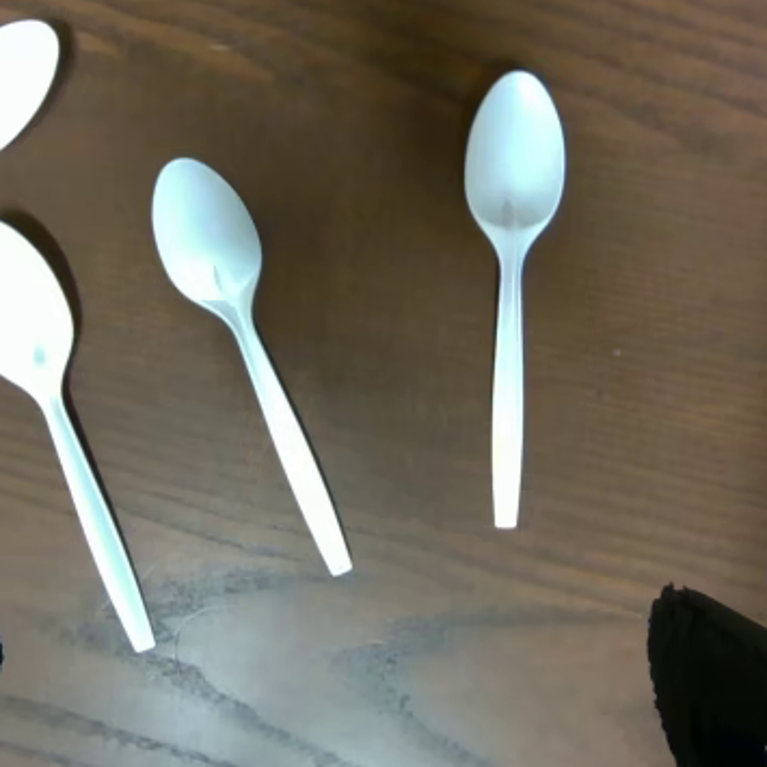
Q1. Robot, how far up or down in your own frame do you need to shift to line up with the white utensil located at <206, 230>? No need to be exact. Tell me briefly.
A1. Just 7 millimeters up.

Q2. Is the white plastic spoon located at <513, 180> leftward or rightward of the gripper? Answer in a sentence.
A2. Pretty sure it's right.

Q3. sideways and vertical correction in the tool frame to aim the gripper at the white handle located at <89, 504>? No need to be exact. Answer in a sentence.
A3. Move 84 millimeters left and 86 millimeters down.

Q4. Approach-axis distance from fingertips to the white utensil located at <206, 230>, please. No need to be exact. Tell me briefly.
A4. 190 millimeters or so.

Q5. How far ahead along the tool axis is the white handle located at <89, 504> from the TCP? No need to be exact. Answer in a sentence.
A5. It's 145 millimeters.

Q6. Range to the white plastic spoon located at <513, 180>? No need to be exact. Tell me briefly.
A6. Close to 261 millimeters.

